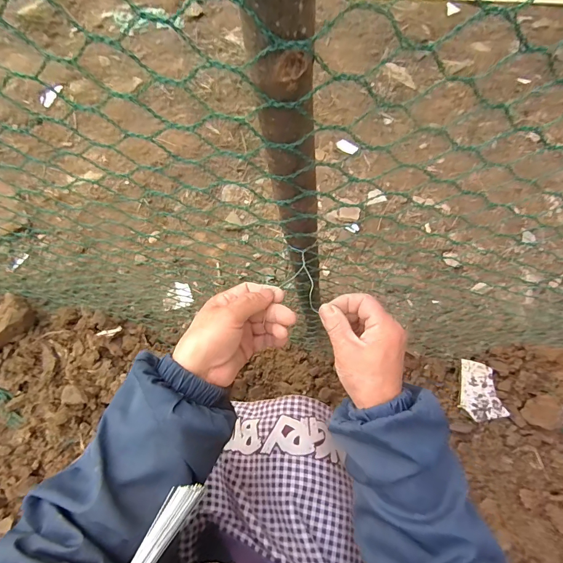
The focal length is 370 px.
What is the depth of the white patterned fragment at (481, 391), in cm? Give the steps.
Edge pixels: (462, 358), (488, 421)
Real size ≈ 12.7 cm
Size in the image = √((488 - 462)² + (421 - 358)²) = 68 px
Distance = focal length × real size / size in the image = 370 × 12.7 / 68 = 69.1 cm
